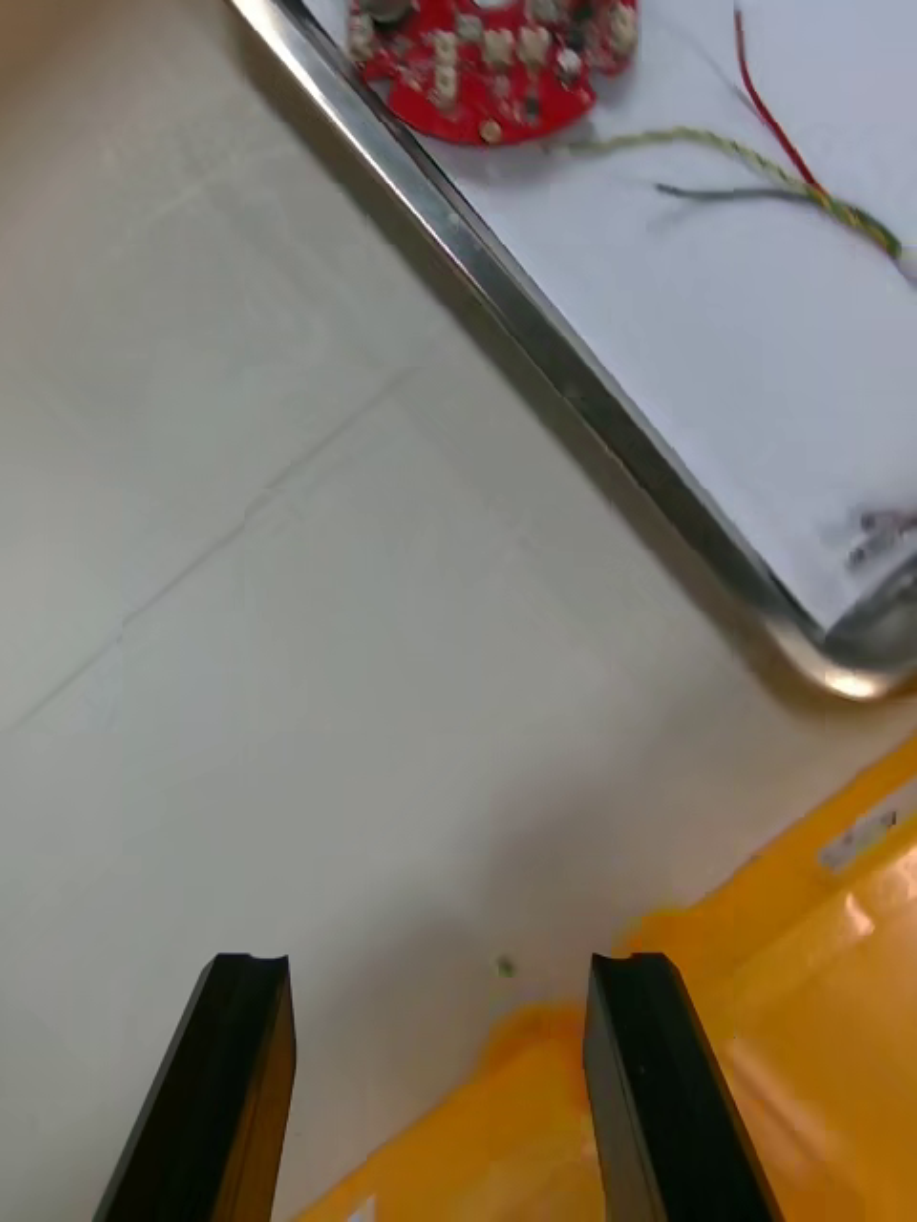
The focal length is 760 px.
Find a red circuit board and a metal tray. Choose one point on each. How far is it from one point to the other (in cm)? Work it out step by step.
Red circuit board: pixel (447, 69), depth ≈ 23.9 cm
Metal tray: pixel (877, 646), depth ≈ 26.7 cm
Gap in the image plane ≈ 24.1 cm
Depth gap = 26.7 - 23.9 = 2.8 cm
Distance = √(gap in the image plane² + depth gap²) = √(24.1² + 2.8²) = 24.3 cm
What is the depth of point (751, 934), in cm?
23.6
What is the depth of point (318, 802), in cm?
27.7
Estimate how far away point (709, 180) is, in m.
0.252
